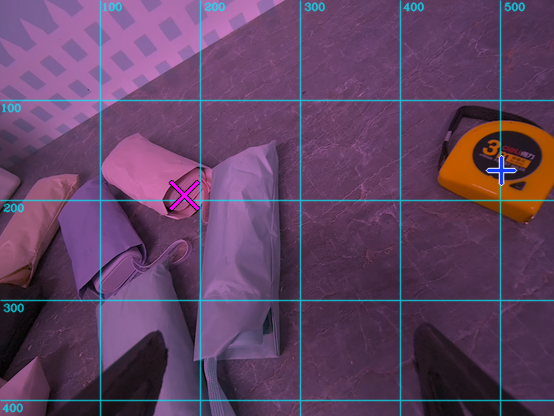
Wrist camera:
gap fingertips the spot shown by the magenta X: 22 cm
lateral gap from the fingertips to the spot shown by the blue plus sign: Right by 14 cm
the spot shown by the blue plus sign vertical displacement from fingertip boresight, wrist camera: Up by 4 cm
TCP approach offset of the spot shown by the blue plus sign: 9 cm
